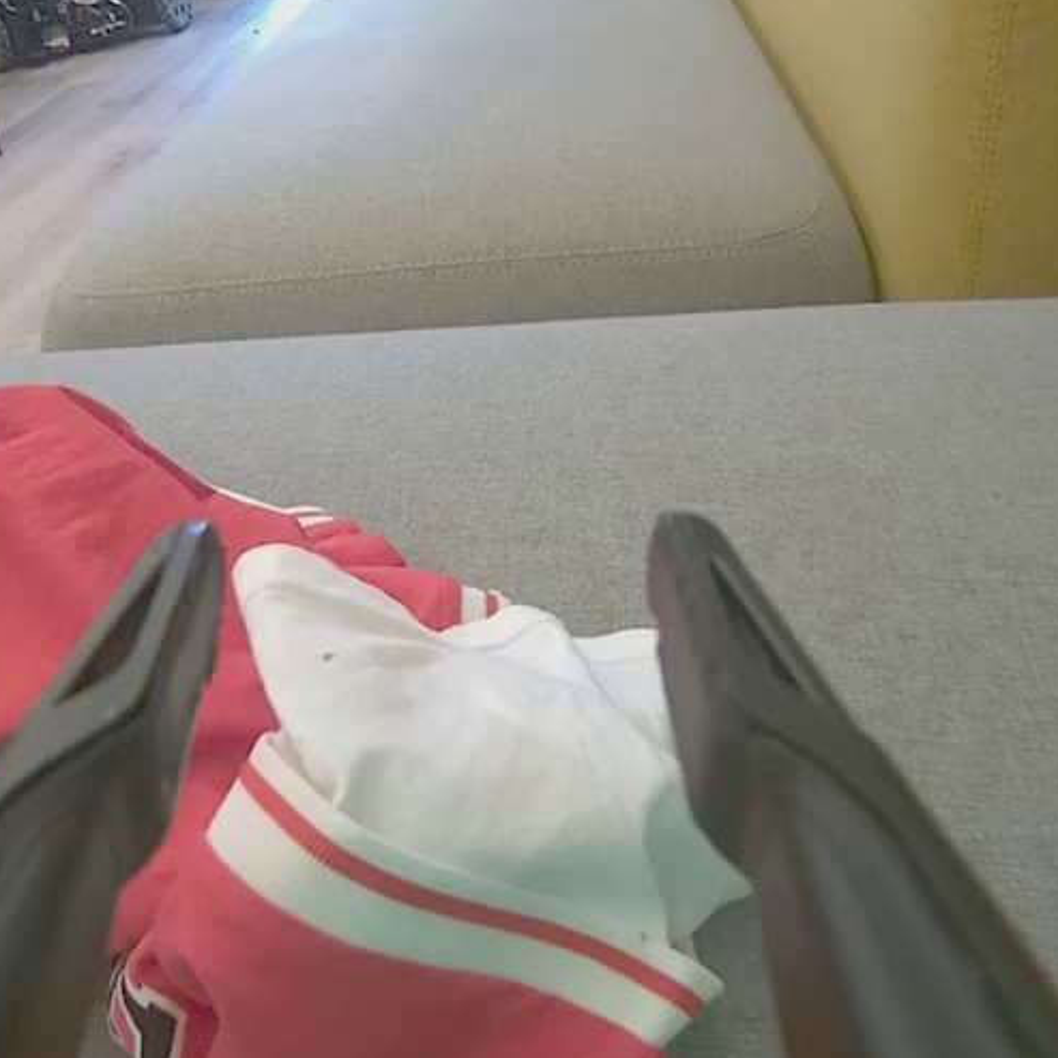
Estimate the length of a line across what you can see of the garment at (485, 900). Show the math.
Real size ≈ 8.9 cm
Edges: (209, 825), (689, 956)
Size in pixels = sqrt((689 - 209)^2 + (956 - 825)^2) = 498 px
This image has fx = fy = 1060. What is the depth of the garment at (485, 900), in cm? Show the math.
Depth = focal length * real size / size in pixels = 1060 * 8.9 / 498 = 18.9 cm
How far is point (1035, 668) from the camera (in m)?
0.271
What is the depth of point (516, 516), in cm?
35.2
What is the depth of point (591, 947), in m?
0.189
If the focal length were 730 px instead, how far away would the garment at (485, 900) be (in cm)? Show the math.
Depth = focal length * real size / size in pixels = 730 * 8.9 / 498 = 13.0 cm
